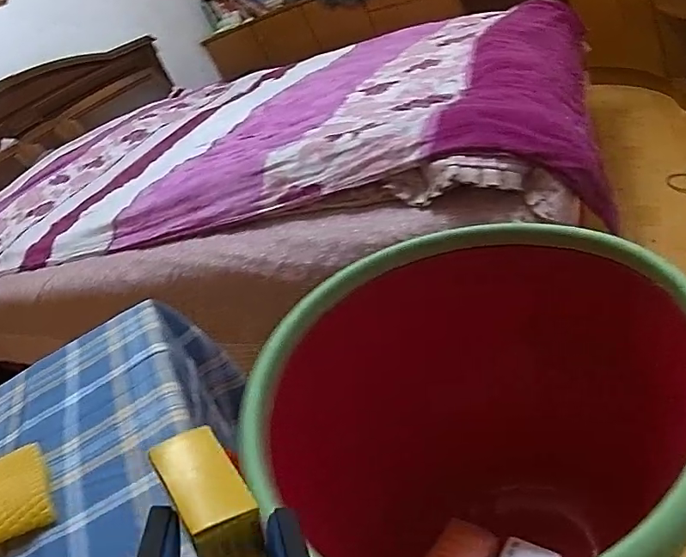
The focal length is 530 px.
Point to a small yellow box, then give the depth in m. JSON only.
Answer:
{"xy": [214, 511], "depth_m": 0.100}

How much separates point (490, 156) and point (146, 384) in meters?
0.467

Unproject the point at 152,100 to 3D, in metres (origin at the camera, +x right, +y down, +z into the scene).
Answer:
(-1.004, -1.049, 2.742)

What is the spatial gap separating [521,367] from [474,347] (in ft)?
0.124

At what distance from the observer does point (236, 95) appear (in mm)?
2143

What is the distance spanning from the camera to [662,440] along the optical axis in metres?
0.258

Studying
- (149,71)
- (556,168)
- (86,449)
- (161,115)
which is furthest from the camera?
(149,71)

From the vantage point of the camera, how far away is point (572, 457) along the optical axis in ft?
1.223

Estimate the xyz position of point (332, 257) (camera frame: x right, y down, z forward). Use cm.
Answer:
(-1.4, -2.8, 72.1)

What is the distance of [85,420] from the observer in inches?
13.94

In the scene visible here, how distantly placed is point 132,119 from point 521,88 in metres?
2.015

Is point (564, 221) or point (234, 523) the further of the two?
point (564, 221)

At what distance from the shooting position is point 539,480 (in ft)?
1.306

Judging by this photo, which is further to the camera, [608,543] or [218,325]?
[218,325]

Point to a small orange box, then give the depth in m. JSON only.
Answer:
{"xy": [459, 554], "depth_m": 0.357}

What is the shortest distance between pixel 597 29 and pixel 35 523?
289.7 centimetres

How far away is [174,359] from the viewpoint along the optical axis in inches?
15.65

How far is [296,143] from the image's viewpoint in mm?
860

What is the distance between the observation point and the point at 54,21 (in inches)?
90.99
